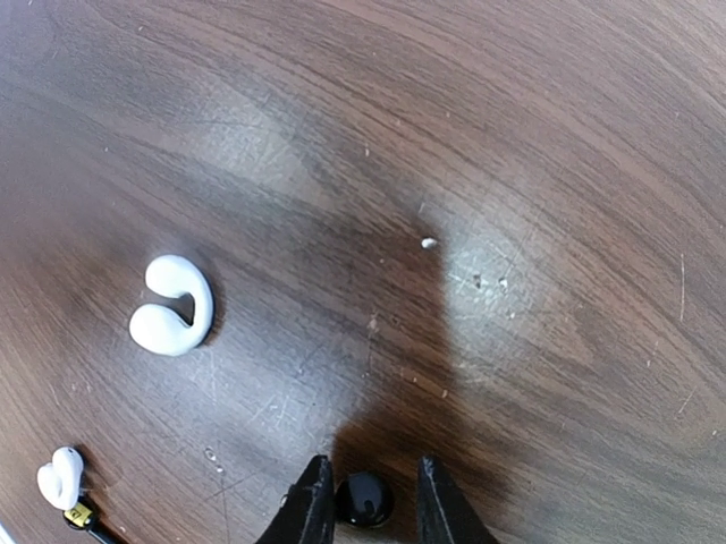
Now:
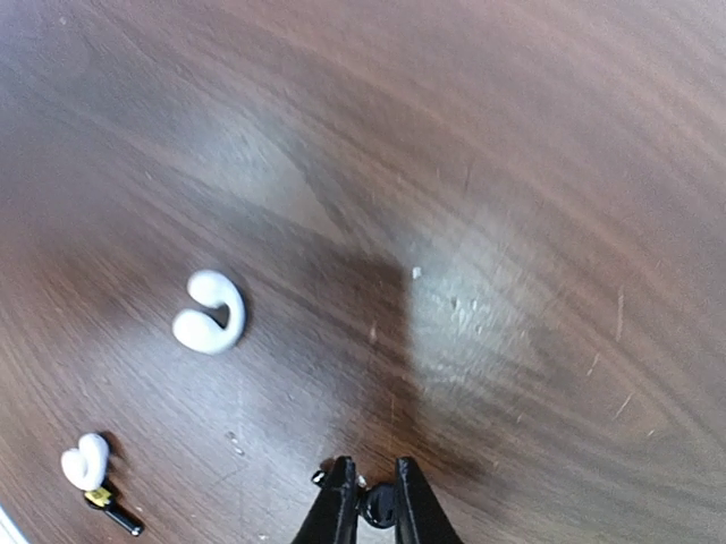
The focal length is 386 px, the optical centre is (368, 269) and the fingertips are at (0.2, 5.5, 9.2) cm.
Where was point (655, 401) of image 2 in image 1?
[720, 396]
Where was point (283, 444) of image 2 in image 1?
[269, 463]
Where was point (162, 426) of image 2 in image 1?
[135, 440]
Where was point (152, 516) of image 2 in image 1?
[136, 536]
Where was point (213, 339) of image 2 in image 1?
[178, 338]
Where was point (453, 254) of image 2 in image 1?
[474, 217]
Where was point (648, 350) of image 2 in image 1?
[714, 334]
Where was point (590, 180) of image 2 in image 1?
[637, 122]
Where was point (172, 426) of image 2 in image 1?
[145, 440]
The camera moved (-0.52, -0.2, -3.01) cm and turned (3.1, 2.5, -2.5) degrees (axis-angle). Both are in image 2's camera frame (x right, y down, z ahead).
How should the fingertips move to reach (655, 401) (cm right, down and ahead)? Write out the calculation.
In image 1: (720, 396)
Lens distortion: too large to triangulate
Depth by eye ≈ 11.4 cm
Right of the camera ≈ 11.1 cm
Down from the camera ≈ 5.1 cm
From the fingertips = (right, down, depth) - fingertips = (11.1, 5.1, 11.4) - (0.2, 5.5, 9.2) = (10.9, -0.4, 2.2) cm
Between the fingers? no
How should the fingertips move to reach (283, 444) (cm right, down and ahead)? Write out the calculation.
In image 1: (269, 463)
Lens distortion: large, but it mostly cancels out here
Without the rotation = (269, 463) rotated by (-3.1, -2.5, 2.5) degrees = (238, 488)
Shift in x = 238 - 283 = -45 px
Pixels from centre = 238 - 368 = -130 px
Depth = (focal length * move right - pixels from centre * move ahead) / shift = (386 * (-0.52) - (-130) * (-3.01)) / (-45) = (-200.72 - 391.3) / (-45) = -592.02 / (-45) = 13.2 cm
Right of the camera ≈ -3.2 cm
Down from the camera ≈ 6.6 cm
From the fingertips = (right, down, depth) - fingertips = (-3.2, 6.6, 13.2) - (0.2, 5.5, 9.2) = (-3.4, 1.1, 4.0) cm
Between the fingers? no
